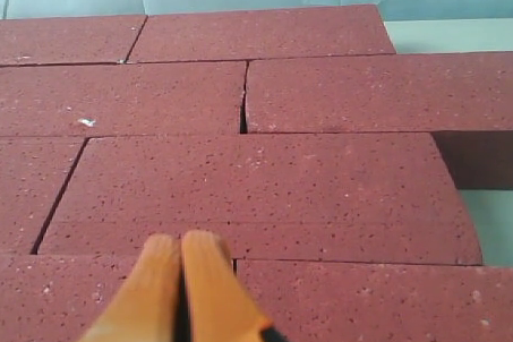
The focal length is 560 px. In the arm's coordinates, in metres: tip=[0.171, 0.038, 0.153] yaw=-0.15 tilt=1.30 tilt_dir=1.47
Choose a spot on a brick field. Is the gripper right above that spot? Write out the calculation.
Brick field: at (256, 180)
Going straight down, the gripper lands: below the picture
Error right in the picture ≈ 0.028 m
Error up in the picture ≈ 0.182 m
Picture right, in the arm's axes = (cos(yaw), sin(yaw)) = (cos(-0.15), sin(-0.15)) = (0.989, -0.149)
Picture up, in the arm's axes = (-sin(yaw), cos(yaw)) = (0.149, 0.989)
Move = error right × picture right + error up × picture up = 0.028 × (0.989, -0.149) + 0.182 × (0.149, 0.989) = (0.055, 0.176) m
New position = tip + move = (0.171, 0.038) + (0.055, 0.176) = (0.226, 0.214) m
Length of the move = √(0.055² + 0.176²) = 0.184 m
Lined up (within 0.02 m)? 0.184 ≥ 0.02, so no
